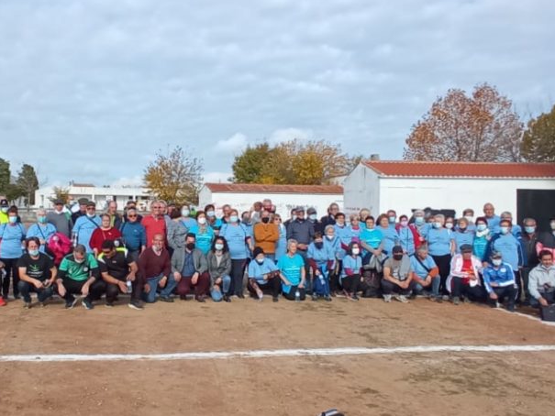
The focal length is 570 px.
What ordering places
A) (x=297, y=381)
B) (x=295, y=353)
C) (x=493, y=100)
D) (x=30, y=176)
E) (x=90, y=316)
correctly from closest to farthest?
1. (x=297, y=381)
2. (x=295, y=353)
3. (x=90, y=316)
4. (x=493, y=100)
5. (x=30, y=176)

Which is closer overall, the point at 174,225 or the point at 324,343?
the point at 324,343

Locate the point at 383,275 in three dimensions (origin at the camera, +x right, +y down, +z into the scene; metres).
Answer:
(1.74, 1.16, 10.42)

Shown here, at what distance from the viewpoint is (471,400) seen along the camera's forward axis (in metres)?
5.10

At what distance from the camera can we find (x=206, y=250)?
969 centimetres

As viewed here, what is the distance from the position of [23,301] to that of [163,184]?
3297 centimetres

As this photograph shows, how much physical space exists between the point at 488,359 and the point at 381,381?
166 cm

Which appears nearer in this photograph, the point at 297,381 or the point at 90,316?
the point at 297,381

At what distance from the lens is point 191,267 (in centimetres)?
936

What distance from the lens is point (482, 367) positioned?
619 centimetres

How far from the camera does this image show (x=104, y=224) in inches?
345

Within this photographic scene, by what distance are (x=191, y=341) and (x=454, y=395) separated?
2755 mm

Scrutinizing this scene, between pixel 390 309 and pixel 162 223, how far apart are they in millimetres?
3910

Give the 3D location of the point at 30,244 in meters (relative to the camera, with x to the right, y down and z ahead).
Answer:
(-3.68, 0.54, 8.04)

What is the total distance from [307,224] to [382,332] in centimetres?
340

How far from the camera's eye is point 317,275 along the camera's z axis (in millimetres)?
10128

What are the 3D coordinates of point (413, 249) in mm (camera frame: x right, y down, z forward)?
(2306, 746, 10859)

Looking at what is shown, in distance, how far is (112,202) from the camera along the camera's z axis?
32.3 ft

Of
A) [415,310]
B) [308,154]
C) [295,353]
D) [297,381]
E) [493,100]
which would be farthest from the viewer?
[308,154]

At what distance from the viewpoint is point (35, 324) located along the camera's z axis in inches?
270

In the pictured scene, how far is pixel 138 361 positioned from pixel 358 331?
10.3 ft

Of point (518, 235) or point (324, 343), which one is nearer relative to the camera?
point (324, 343)

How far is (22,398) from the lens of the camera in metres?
4.25
